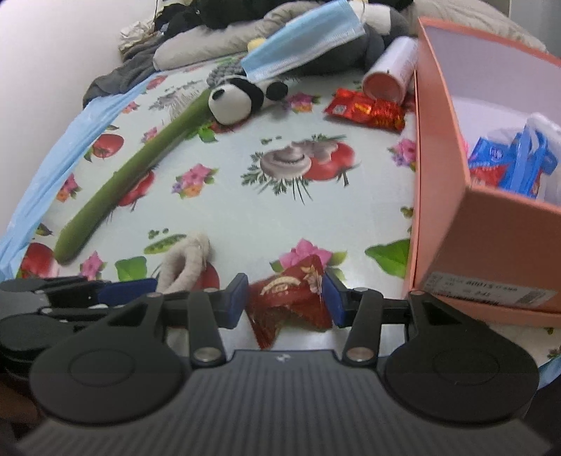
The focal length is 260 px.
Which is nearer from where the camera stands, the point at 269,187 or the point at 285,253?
the point at 285,253

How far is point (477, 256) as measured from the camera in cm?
9.2

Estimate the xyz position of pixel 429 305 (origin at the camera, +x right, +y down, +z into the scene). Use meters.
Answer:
(0.055, 0.033, 0.085)

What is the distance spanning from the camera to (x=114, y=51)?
4.111 ft

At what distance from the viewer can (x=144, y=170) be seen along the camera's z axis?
1.065 ft

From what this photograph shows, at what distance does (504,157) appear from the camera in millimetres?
196

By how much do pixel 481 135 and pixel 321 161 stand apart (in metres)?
0.215

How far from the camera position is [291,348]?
0.535 ft

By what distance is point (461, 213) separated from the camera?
0.079 meters

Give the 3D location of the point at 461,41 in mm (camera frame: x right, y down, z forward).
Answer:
(243, -242, 232)

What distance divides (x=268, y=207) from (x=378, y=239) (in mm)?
105

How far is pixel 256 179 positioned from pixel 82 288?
199 mm

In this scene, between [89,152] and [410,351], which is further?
[89,152]

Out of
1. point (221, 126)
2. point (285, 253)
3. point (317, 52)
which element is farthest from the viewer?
point (221, 126)

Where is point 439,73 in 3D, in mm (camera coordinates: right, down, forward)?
(96, -90, 122)

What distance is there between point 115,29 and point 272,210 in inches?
78.95

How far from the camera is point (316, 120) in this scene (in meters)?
0.319

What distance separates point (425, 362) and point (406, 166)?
22.8cm

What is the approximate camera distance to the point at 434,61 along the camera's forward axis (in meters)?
0.137

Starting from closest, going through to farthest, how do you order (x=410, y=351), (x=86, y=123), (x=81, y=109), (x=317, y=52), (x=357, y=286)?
1. (x=410, y=351)
2. (x=357, y=286)
3. (x=317, y=52)
4. (x=86, y=123)
5. (x=81, y=109)

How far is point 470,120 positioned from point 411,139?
10.9 centimetres

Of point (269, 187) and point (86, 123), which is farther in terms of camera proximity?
point (86, 123)

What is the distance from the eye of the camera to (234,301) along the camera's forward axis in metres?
0.113
